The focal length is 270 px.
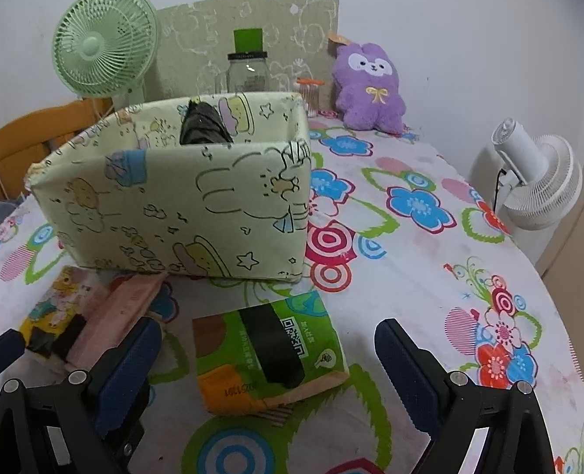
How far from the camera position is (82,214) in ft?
0.449

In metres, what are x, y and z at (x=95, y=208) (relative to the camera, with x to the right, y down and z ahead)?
(-0.123, -0.019, 0.136)

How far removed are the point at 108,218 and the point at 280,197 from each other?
4.30 inches

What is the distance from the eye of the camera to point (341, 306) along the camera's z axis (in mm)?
168

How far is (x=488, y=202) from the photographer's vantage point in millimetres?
720

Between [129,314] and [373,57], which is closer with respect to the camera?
[129,314]

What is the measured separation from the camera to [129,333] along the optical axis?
0.086 meters

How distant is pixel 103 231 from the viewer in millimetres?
147

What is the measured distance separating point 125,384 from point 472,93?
81.8 cm

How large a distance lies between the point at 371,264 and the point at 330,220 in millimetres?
58

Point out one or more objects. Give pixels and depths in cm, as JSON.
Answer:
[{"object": "fabric bin", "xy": [181, 199], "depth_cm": 13.3}, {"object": "green tissue pack", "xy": [269, 349], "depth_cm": 11.5}]

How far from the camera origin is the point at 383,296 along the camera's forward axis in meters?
0.175

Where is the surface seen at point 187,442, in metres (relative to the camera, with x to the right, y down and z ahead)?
(-0.049, 0.102, 0.097)

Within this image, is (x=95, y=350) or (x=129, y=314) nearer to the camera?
(x=95, y=350)

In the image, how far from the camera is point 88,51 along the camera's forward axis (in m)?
0.257

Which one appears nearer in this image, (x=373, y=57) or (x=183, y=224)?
(x=183, y=224)

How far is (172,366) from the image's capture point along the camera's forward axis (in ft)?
0.424

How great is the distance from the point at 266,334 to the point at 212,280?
0.074 metres
